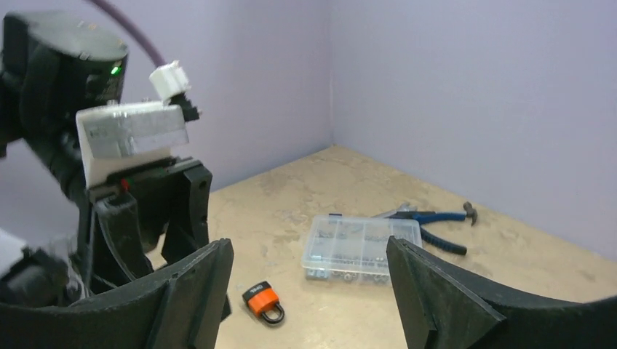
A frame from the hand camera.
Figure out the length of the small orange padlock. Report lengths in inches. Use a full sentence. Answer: The physical length of the small orange padlock comes to roughly 2.7 inches.
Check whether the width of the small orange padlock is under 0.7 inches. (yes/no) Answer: no
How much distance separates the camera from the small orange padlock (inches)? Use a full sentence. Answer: From where the picture was taken, the small orange padlock is about 19.2 inches away.
